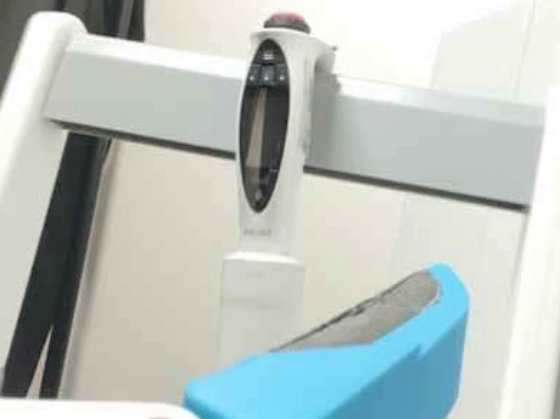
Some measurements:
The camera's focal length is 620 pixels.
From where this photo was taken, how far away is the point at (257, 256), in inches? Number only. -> 10
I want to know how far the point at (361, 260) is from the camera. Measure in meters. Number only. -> 1.10
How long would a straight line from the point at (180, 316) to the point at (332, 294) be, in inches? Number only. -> 11
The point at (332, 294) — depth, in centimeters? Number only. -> 111
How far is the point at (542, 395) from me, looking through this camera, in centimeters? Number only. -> 25
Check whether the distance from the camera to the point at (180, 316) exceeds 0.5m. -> yes
